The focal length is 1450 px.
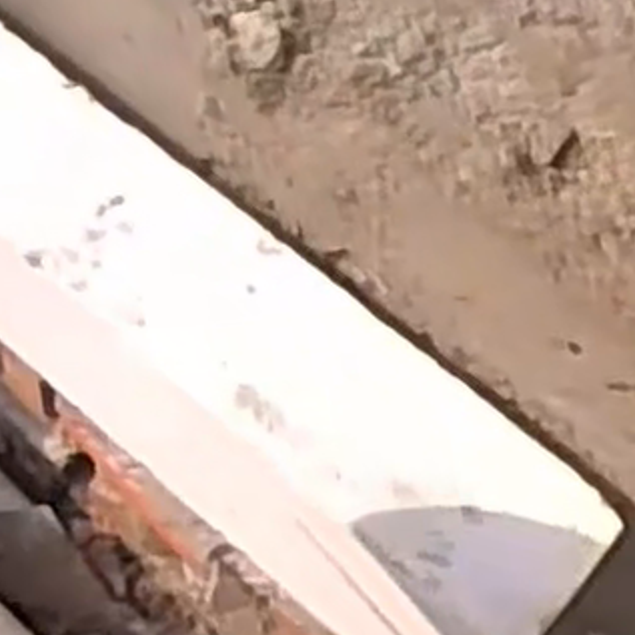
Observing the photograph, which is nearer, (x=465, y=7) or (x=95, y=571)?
(x=465, y=7)

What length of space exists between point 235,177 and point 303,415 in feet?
0.468

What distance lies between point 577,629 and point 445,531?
192 millimetres

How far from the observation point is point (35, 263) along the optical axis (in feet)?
2.415

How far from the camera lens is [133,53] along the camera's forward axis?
0.739 metres

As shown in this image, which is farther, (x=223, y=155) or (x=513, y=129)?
(x=223, y=155)

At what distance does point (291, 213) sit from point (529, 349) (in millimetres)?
141

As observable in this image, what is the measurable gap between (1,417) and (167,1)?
0.404 m

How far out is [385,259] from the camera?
0.735 metres

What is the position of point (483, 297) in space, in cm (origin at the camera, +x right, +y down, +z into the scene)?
(7.8, -1.0, 70.4)

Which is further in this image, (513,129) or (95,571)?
(95,571)

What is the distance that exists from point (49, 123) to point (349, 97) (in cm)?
18.3

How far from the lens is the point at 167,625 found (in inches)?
38.67

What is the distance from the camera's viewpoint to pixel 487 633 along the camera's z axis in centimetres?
69.5

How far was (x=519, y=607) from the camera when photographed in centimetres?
69.6

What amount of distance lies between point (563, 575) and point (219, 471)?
0.181 meters

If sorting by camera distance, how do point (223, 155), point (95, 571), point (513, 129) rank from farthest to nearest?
point (95, 571) > point (223, 155) > point (513, 129)

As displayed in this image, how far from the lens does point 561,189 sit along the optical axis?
669 millimetres

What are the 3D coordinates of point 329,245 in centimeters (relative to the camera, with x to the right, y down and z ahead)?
(0.6, -3.8, 76.4)

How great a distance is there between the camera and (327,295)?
2.465 feet

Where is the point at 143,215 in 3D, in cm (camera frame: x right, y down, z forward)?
(-9.0, -5.2, 74.3)

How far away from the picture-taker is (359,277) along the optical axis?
778 mm

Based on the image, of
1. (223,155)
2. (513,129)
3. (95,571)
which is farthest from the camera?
(95,571)
